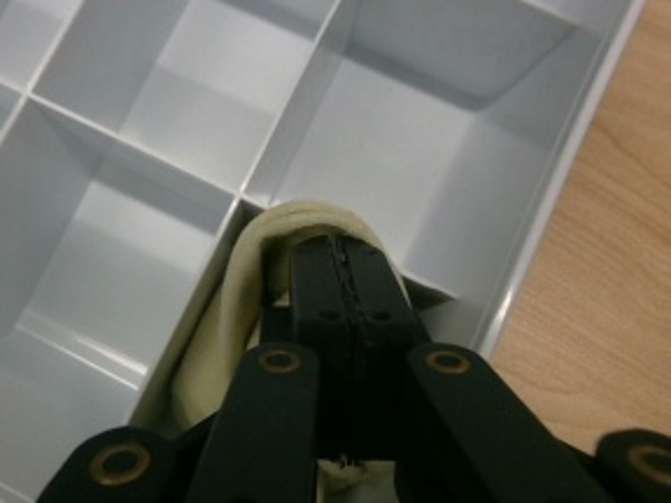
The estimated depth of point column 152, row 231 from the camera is 175 millimetres.
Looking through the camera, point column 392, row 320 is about 80 millimetres away.
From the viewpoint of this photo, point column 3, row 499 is 95 millimetres away.
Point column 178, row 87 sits 182 millimetres from the camera.
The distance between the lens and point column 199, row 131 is 181 millimetres.
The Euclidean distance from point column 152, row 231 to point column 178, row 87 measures 55 millimetres.
